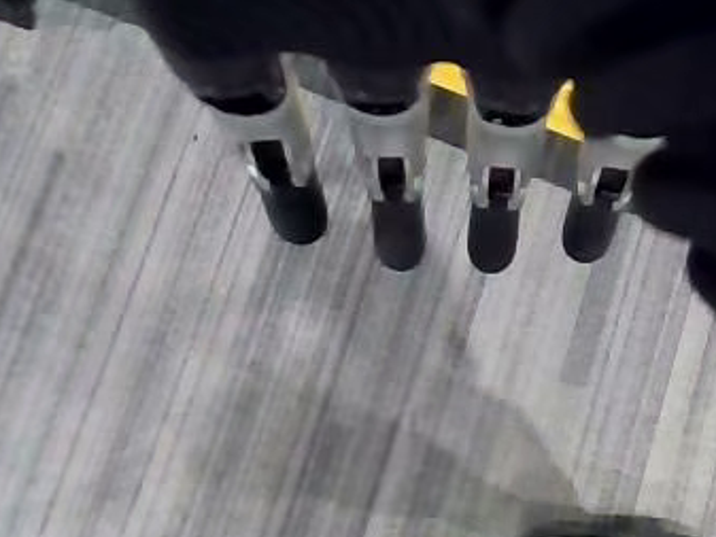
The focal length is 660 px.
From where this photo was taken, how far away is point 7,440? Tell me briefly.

Around 0.623 m.

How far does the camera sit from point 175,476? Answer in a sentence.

It's 0.605 m away.

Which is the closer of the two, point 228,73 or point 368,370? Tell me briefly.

Going with point 228,73.

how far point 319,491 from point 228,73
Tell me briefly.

Straight line: 0.536 m.

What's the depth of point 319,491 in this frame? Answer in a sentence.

The camera is 0.593 m from point 319,491.

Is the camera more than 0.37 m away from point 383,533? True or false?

True.

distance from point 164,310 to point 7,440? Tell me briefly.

approx 0.172 m

